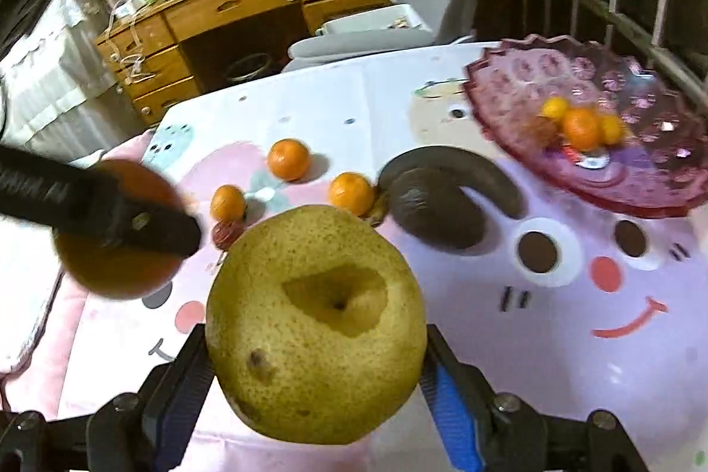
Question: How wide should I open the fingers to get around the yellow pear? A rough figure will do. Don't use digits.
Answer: Six centimetres

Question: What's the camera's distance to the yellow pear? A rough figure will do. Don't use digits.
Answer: Nine centimetres

